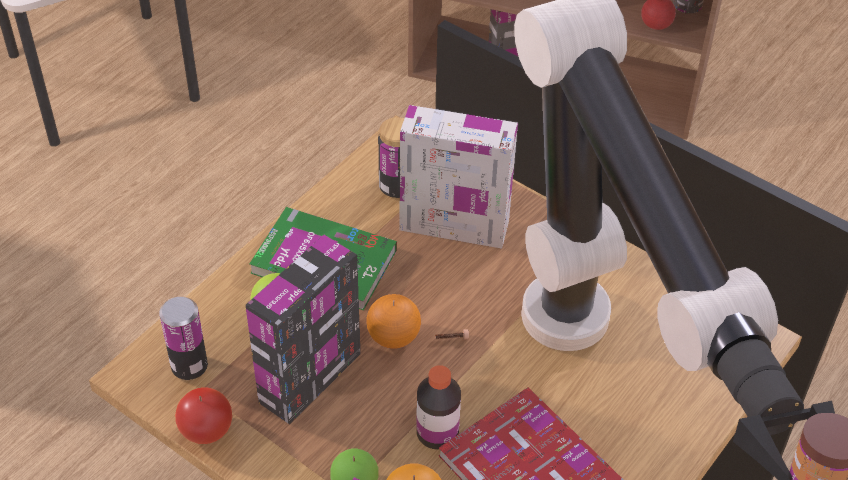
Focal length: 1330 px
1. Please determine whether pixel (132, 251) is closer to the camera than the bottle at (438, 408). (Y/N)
N.
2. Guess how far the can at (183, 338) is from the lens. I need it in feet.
About 6.1 ft.
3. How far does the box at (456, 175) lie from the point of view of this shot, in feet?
About 6.6 ft.
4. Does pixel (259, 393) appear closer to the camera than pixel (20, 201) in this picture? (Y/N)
Y.
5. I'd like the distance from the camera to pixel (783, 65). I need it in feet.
About 12.0 ft.
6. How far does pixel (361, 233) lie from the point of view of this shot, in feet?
About 6.8 ft.
